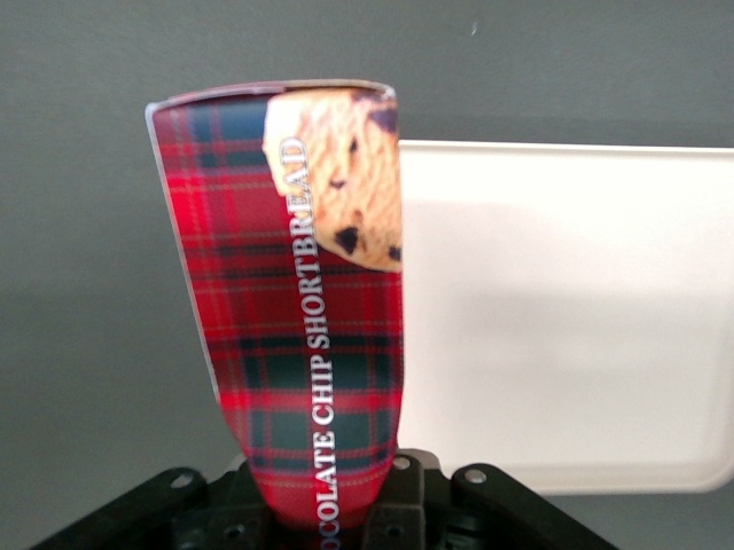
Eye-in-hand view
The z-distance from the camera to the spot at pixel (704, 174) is 32 cm.
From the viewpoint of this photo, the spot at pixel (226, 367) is 8 cm away.
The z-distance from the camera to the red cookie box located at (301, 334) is 8 cm.
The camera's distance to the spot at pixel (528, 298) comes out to 34 cm.
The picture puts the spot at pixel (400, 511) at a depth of 9 cm.
